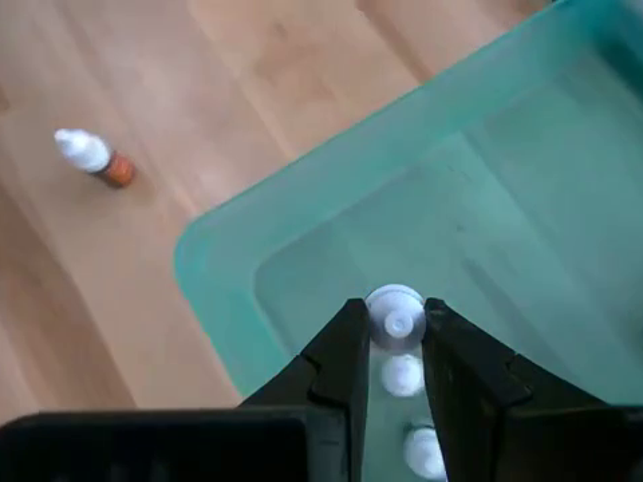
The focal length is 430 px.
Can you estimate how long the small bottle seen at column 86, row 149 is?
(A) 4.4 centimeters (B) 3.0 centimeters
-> A
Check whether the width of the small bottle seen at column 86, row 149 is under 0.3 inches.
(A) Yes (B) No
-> B
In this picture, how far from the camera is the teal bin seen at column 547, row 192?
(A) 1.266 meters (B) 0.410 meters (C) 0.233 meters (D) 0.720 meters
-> C
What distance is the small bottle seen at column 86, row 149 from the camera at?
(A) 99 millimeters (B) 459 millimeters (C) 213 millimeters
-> C
